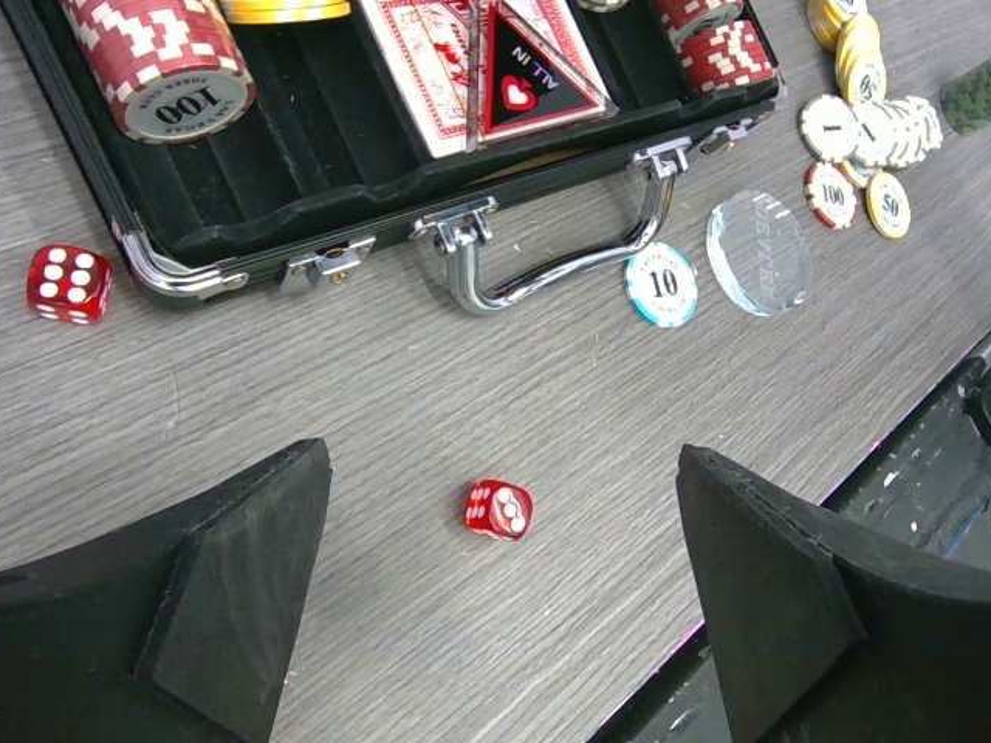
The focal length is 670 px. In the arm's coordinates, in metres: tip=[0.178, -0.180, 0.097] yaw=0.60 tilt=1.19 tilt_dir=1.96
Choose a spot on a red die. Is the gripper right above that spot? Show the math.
Red die: at (67, 270)
Going straight down, the gripper lands at: (382, 489)
Gap right in the picture ~ -0.096 m
Gap up in the picture ~ 0.054 m
Picture right, in the arm's axes = (cos(yaw), sin(yaw)) = (cos(0.60), sin(0.60)) = (0.825, 0.565)
Picture up, in the arm's axes = (-sin(yaw), cos(yaw)) = (-0.565, 0.825)
Move = gap right * picture right + gap up * picture up = -0.096 * (0.825, 0.565) + 0.054 * (-0.565, 0.825) = (-0.110, -0.010) m
Target = tip + move = (0.178, -0.180) + (-0.110, -0.010) = (0.068, -0.190) m
Length of the move = sqrt((-0.110)**2 + (-0.010)**2) = 0.110 m
Lined up (within 0.02 m)? 0.110 >= 0.02, so no
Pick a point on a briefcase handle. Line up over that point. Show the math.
Briefcase handle: at (460, 228)
Going straight down, the gripper lands at: (382, 489)
Gap right in the picture ~ 0.013 m
Gap up in the picture ~ 0.084 m
Picture right, in the arm's axes = (cos(yaw), sin(yaw)) = (cos(0.60), sin(0.60)) = (0.825, 0.565)
Picture up, in the arm's axes = (-sin(yaw), cos(yaw)) = (-0.565, 0.825)
Move = gap right * picture right + gap up * picture up = 0.013 * (0.825, 0.565) + 0.084 * (-0.565, 0.825) = (-0.037, 0.077) m
Target = tip + move = (0.178, -0.180) + (-0.037, 0.077) = (0.141, -0.103) m
Length of the move = sqrt((-0.037)**2 + 0.077**2) = 0.085 m
Lined up before moving (within 0.02 m)? 0.085 >= 0.02, so no
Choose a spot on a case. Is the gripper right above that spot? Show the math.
Case: at (191, 212)
Going straight down, the gripper lands at: (382, 489)
Gap right in the picture ~ -0.068 m
Gap up in the picture ~ 0.081 m
Picture right, in the arm's axes = (cos(yaw), sin(yaw)) = (cos(0.60), sin(0.60)) = (0.825, 0.565)
Picture up, in the arm's axes = (-sin(yaw), cos(yaw)) = (-0.565, 0.825)
Move = gap right * picture right + gap up * picture up = -0.068 * (0.825, 0.565) + 0.081 * (-0.565, 0.825) = (-0.102, 0.028) m
Target = tip + move = (0.178, -0.180) + (-0.102, 0.028) = (0.076, -0.152) m
Length of the move = sqrt((-0.102)**2 + 0.028**2) = 0.106 m
Lined up (within 0.02 m)? 0.106 >= 0.02, so no
